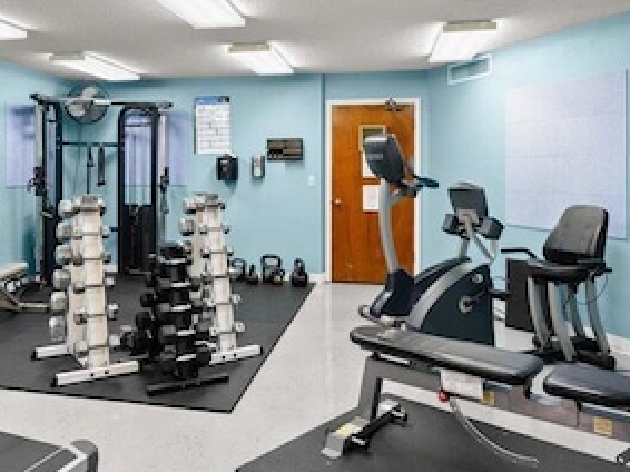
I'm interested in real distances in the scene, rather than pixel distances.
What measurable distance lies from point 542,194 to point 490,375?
314 centimetres

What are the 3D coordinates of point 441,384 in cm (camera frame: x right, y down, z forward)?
(52, 62, 269)

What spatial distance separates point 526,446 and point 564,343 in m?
1.32

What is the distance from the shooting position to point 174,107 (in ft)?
23.0

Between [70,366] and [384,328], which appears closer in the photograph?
[384,328]

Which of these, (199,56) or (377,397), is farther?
(199,56)

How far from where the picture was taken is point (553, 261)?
14.5ft

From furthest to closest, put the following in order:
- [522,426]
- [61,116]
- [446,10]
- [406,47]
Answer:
[61,116], [406,47], [446,10], [522,426]

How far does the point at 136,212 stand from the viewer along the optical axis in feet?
22.2

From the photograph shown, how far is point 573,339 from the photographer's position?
174 inches

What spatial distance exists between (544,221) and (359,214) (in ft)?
7.33

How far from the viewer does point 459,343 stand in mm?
2836

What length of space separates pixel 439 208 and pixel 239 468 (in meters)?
4.56

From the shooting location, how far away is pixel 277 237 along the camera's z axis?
707 cm

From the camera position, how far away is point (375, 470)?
9.11 feet

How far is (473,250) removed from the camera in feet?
20.3

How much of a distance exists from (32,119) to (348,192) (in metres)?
3.88

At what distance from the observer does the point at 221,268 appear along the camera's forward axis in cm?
418

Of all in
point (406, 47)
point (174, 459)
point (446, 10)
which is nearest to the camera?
point (174, 459)

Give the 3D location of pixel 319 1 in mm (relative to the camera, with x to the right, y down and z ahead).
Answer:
(16, -1642, 3796)

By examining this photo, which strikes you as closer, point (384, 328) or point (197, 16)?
point (384, 328)

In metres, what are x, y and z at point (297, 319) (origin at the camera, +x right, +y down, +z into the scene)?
(-0.21, 0.71, 5.33)

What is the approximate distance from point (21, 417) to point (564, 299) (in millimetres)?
3550
